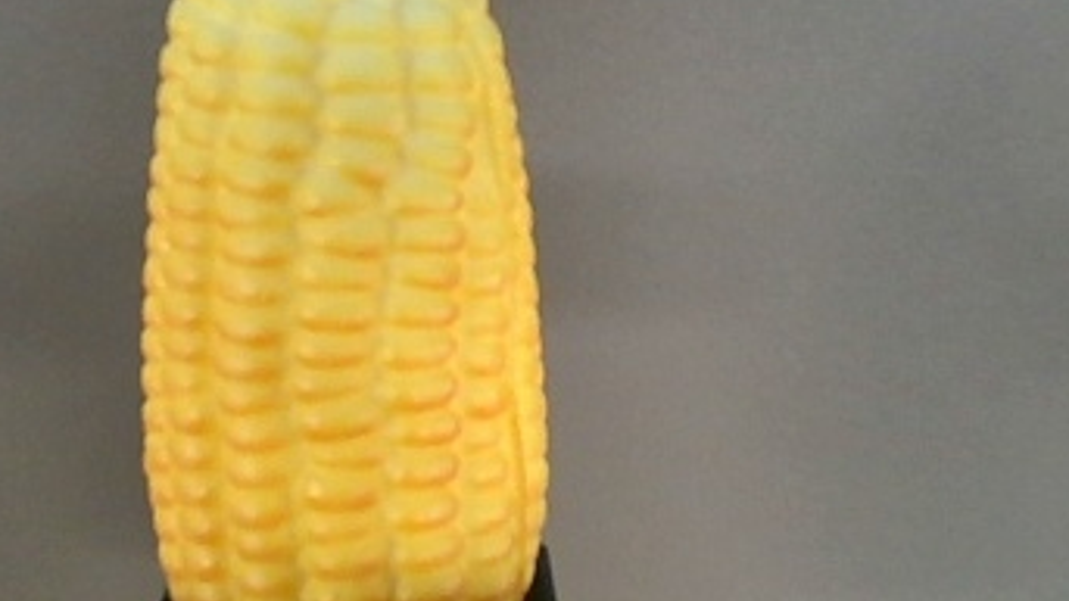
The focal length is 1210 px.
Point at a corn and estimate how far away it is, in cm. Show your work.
Position in the image: (338, 281)
Opposite edges: (144, 288), (534, 288)
Apparent size = 534 - 144 = 390 px
Actual size ≈ 4.2 cm
Distance from the camera = focal length · actual size / apparent size = 1210 · 4.2 / 390 = 13.0 cm
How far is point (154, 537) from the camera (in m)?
0.285
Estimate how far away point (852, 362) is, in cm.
25.7
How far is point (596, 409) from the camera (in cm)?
26.5
